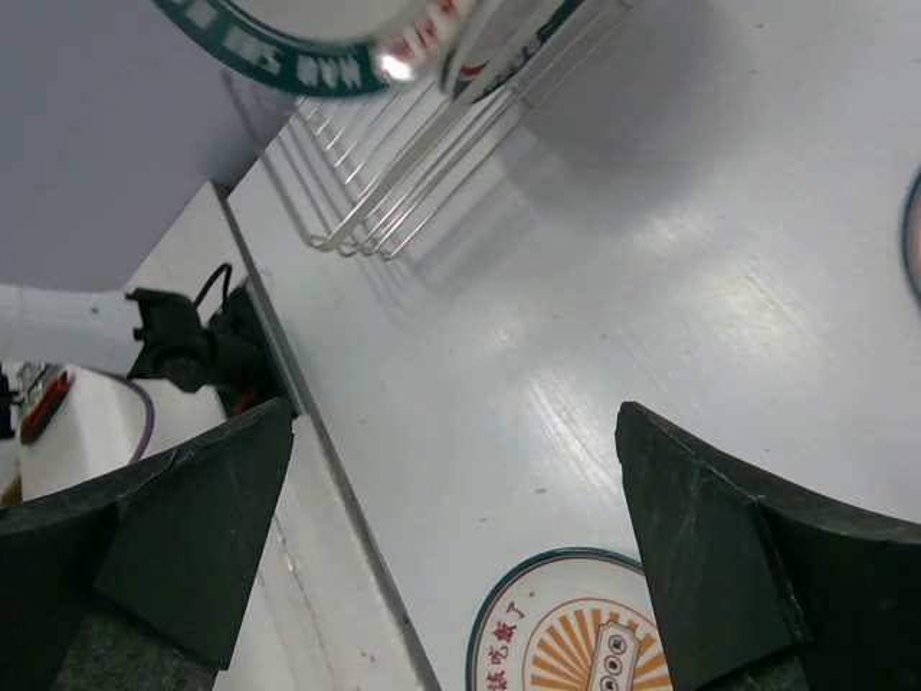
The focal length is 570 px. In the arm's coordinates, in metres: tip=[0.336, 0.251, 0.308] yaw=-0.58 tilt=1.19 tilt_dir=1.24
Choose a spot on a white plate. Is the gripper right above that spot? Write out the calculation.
White plate: pixel (567, 622)
Where the gripper would land: (689, 457)
Error right in the image: about -0.095 m
Error up in the image: about -0.116 m
Image right, in the arm's axes = (cos(yaw), sin(yaw)) = (cos(-0.58), sin(-0.58)) = (0.836, -0.548)
Image up, in the arm's axes = (-sin(yaw), cos(yaw)) = (0.548, 0.836)
Move = error right * image right + error up * image up = -0.095 * (0.836, -0.548) + (-0.116) * (0.548, 0.836) = (-0.143, -0.045) m
Target = tip + move = (0.336, 0.251) + (-0.143, -0.045) = (0.193, 0.206) m
Length of the move = sqrt((-0.143)^2 + (-0.045)^2) = 0.150 m
Lined up (within 0.02 m)? 0.150 >= 0.02, so no
